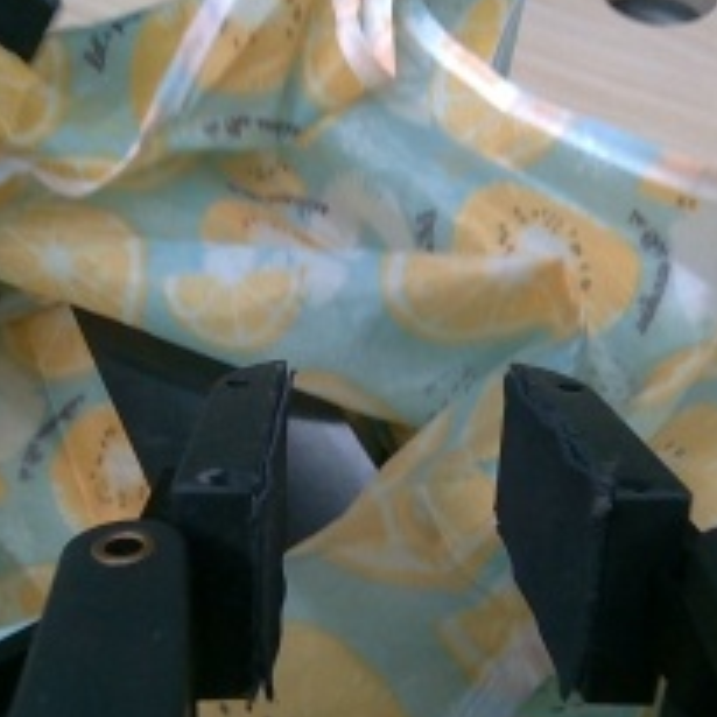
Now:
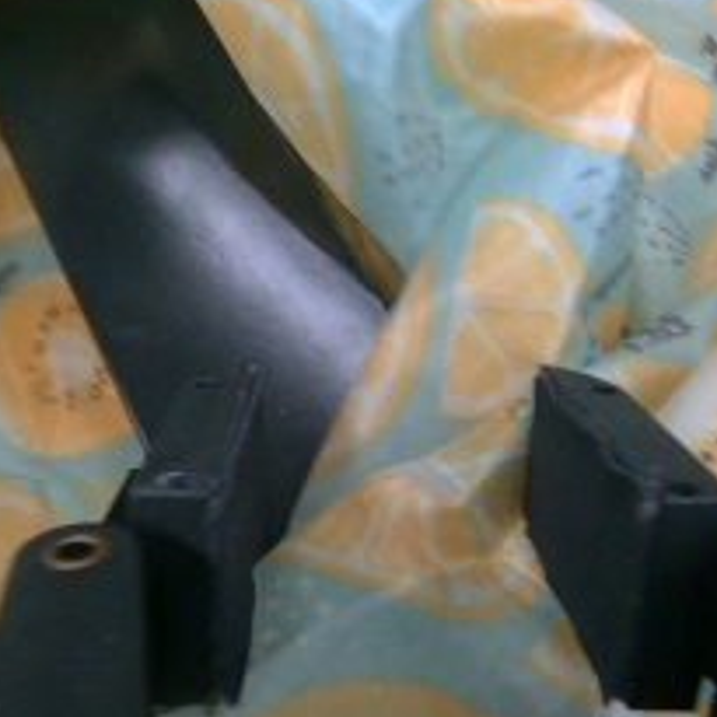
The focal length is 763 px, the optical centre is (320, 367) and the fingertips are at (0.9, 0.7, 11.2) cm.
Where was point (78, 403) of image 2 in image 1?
[129, 502]
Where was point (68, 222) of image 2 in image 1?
[116, 364]
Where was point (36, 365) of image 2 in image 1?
[97, 473]
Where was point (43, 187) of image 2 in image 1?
[98, 339]
